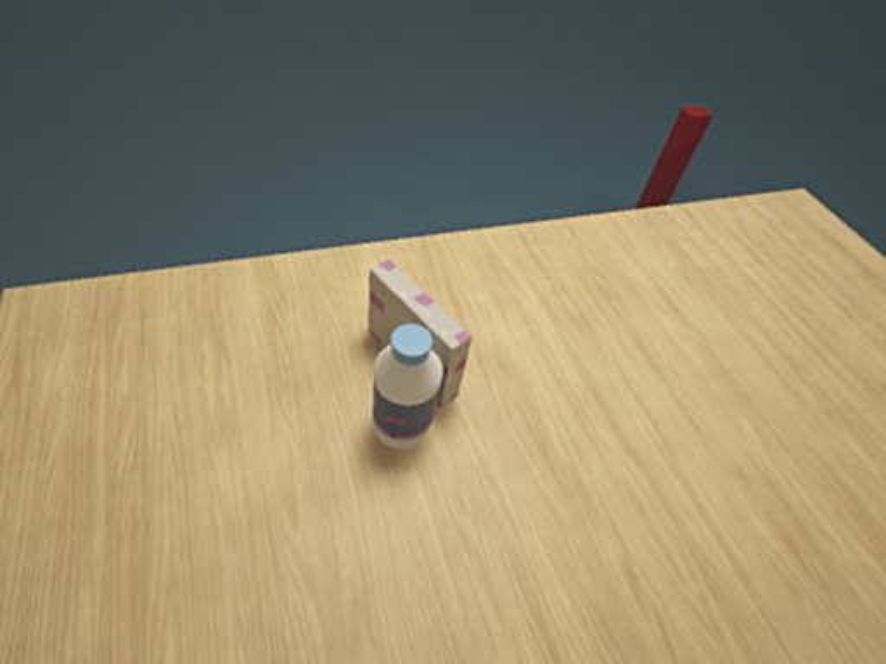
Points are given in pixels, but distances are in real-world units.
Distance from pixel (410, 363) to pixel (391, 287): 9.9 cm
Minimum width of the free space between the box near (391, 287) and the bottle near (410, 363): 1.0 cm
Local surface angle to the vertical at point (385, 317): 0°
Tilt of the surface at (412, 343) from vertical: 90°
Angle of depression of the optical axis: 49°
